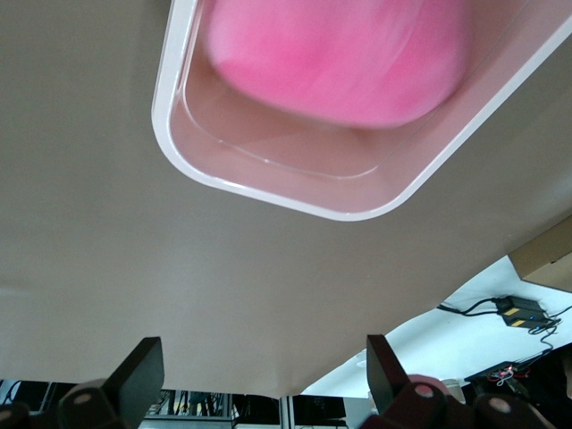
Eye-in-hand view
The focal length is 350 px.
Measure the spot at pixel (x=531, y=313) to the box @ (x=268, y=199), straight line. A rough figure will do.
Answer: 85cm.
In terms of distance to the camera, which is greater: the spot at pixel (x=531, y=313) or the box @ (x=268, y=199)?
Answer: The spot at pixel (x=531, y=313).
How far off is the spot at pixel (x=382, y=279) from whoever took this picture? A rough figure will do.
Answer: 71cm.
